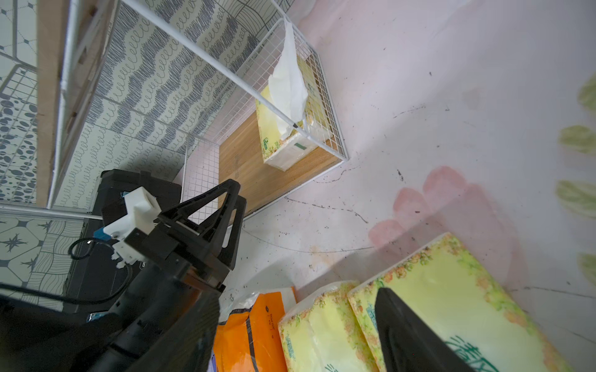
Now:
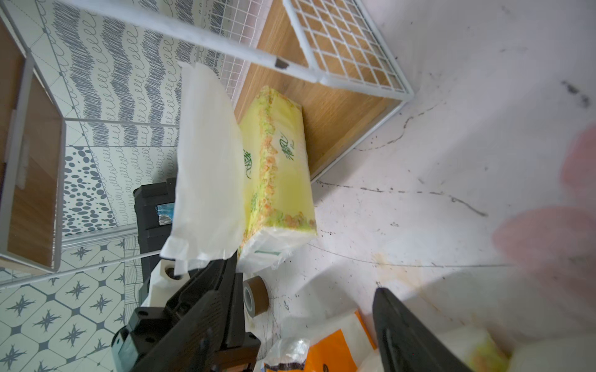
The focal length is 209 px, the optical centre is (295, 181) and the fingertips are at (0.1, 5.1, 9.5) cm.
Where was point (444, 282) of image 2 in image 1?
[345, 259]
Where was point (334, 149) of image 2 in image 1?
[301, 178]
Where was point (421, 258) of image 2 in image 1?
[336, 247]
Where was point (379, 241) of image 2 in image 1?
[316, 238]
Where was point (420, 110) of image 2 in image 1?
[349, 167]
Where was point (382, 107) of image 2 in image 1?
[332, 160]
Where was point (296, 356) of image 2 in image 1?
[246, 304]
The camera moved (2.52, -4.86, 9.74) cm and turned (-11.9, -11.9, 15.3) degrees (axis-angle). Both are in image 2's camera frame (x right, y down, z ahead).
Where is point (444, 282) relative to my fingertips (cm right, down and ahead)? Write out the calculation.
Same point in image 1: (345, 259)
Lens distortion: small
With the camera's turn undone = (345, 259) rotated by (11.9, 11.9, -15.3) degrees = (404, 195)
Parallax in y = 195 - 282 = -87 px
Pixels from centre = 195 - 181 = 14 px
Depth = (focal length * move down - pixels from centre * move ahead) / parallax = (209 * (-4.86) - 14 * 9.74) / (-87) = (-1015.74 - 136.36) / (-87) = -1152.1 / (-87) = 13.2 cm
Right of the camera ~ 9.5 cm
Down from the camera ~ 6.0 cm
Offset = (right, down, depth) - fingertips = (9.5, 6.0, 13.2) - (0.1, 5.1, 9.5) = (9.4, 0.9, 3.7) cm
Between the fingers? no
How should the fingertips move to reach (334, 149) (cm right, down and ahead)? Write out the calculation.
Same point in image 1: (301, 178)
Lens distortion: small, but non-square pixels can throw off triangulation
Depth by eye ~ 17.8 cm
Right of the camera = (x - centre x) * depth / focal length = (334 - 295) * 17.8 / 209 = 3.3 cm
Down from the camera = (y - centre y) * depth / focal length = (149 - 181) * 17.8 / 209 = -2.7 cm
Offset = (right, down, depth) - fingertips = (3.3, -2.7, 17.8) - (0.1, 5.1, 9.5) = (3.2, -7.8, 8.3) cm
Between the fingers? no
